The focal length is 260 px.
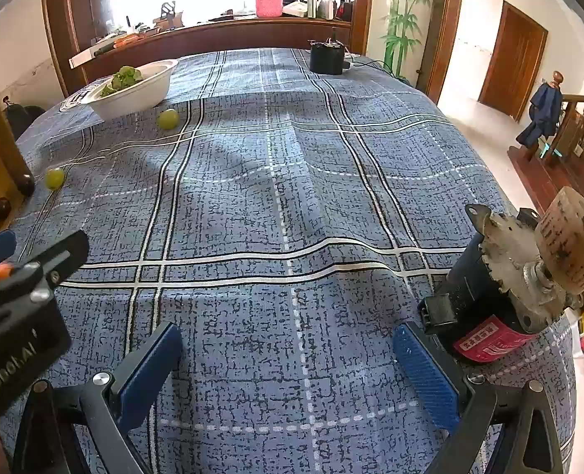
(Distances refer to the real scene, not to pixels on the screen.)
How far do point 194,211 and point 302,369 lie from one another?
0.382ft

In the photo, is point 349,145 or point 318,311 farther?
point 349,145

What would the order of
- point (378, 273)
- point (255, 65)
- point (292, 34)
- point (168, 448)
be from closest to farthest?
point (168, 448) → point (378, 273) → point (255, 65) → point (292, 34)

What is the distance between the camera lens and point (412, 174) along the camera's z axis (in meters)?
0.189

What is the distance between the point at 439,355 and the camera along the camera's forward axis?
7.4 centimetres

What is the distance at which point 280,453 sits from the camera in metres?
0.076

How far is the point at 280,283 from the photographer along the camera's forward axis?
0.416ft

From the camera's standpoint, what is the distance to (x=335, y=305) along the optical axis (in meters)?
0.118

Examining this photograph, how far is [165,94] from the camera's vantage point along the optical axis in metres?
0.288

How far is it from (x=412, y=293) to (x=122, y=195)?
0.707 feet

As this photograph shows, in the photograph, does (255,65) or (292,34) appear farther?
(292,34)

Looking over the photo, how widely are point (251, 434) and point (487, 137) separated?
10.371 feet

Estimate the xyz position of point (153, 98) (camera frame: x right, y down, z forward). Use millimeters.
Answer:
(-181, -187, 267)

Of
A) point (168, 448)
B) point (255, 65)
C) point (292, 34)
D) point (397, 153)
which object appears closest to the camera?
point (168, 448)

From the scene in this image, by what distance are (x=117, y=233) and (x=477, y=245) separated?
0.207 meters

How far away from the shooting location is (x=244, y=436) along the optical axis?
0.081 meters

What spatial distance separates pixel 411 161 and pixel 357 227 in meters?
0.100

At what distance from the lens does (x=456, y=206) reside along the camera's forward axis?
0.164 meters

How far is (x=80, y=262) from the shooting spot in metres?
0.093

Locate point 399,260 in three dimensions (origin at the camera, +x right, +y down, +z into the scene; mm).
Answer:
(62, 13, 137)

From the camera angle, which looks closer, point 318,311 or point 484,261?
point 484,261

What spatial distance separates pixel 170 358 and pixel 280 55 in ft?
1.758

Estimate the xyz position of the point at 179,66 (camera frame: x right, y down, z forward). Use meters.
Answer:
(-0.235, -0.367, 0.417)
